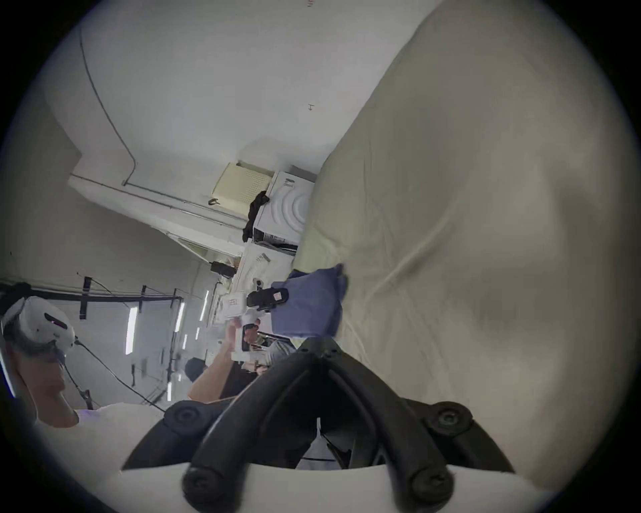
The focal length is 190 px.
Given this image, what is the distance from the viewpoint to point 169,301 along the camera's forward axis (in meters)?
4.047

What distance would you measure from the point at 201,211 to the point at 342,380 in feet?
8.044

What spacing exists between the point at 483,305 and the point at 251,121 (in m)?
1.577

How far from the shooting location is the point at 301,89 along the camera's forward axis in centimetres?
81.5

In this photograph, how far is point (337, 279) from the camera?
0.396 m

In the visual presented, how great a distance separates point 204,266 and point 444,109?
569.6 centimetres

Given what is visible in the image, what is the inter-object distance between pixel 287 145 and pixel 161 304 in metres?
5.202

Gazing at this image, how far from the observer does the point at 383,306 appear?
24.7 centimetres

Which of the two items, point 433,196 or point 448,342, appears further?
point 433,196

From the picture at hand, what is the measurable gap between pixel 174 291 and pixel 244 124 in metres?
5.014

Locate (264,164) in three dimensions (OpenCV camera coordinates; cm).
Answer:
(-51.9, -85.6, 158.0)

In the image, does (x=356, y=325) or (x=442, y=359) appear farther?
(x=356, y=325)

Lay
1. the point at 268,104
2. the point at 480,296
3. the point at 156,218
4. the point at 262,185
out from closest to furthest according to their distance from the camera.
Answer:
the point at 480,296
the point at 268,104
the point at 262,185
the point at 156,218

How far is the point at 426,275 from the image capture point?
188mm

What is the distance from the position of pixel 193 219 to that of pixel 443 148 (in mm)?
2427

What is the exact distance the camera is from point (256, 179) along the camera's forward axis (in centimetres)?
156.0

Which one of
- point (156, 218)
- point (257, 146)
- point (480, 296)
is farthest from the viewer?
point (156, 218)

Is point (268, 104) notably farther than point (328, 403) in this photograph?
Yes

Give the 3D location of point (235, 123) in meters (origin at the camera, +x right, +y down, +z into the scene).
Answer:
(-0.660, -1.028, 1.135)

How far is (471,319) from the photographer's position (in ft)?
0.397

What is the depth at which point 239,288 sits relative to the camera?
45.60 inches

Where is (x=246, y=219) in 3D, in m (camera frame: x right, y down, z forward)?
(-0.864, -0.441, 2.091)

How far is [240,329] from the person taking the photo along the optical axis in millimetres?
459
